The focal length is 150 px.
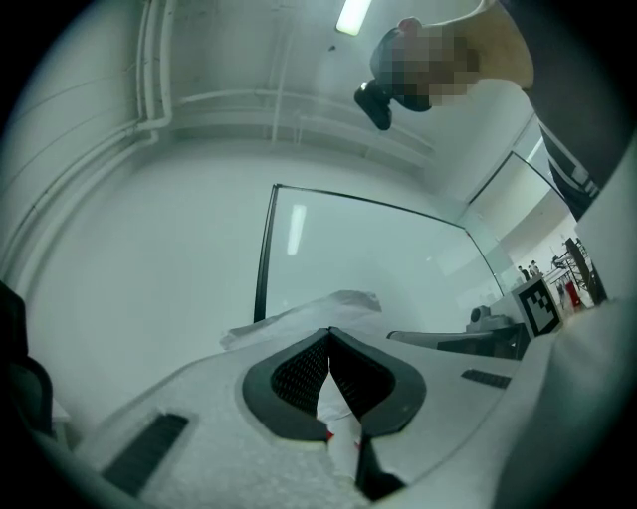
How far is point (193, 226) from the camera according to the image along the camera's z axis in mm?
700

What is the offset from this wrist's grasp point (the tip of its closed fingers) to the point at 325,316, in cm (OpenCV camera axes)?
(-0.2, 6.1, 15.7)

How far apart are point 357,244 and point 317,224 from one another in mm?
128

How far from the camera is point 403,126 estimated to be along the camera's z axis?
65.76 inches

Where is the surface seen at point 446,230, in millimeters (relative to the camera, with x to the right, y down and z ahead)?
(661, -134, 670)

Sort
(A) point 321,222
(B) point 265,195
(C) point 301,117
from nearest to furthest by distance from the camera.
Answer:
(A) point 321,222 → (B) point 265,195 → (C) point 301,117

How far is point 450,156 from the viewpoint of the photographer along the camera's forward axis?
62.61 inches

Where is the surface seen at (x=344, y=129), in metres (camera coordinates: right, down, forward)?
(0.281, -1.609, 1.591)

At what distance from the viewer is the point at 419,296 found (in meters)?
0.364

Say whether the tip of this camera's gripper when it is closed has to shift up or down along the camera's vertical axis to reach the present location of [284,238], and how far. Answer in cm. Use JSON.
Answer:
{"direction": "up", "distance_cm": 9.6}

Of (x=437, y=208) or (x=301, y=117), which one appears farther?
(x=437, y=208)

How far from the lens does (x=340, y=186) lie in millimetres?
1298

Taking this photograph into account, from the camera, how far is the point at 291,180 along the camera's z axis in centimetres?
116.4

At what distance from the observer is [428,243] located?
53.2 centimetres

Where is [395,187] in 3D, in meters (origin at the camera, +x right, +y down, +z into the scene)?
(0.895, -0.837, 1.662)

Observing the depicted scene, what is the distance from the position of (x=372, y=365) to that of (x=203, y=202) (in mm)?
1180

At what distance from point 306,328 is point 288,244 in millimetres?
197

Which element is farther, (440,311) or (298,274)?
(440,311)

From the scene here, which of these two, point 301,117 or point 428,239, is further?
point 301,117

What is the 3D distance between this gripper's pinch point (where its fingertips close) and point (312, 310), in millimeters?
166

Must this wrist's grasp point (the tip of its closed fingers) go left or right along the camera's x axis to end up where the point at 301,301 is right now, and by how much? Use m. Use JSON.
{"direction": "left", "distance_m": 0.050}

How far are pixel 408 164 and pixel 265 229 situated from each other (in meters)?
2.755

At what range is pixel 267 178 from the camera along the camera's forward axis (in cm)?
110.9

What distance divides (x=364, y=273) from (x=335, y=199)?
0.989 feet

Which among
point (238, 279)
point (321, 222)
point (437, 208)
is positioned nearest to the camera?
point (321, 222)

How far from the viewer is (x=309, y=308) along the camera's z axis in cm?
26.7

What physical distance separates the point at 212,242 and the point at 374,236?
77.0 cm
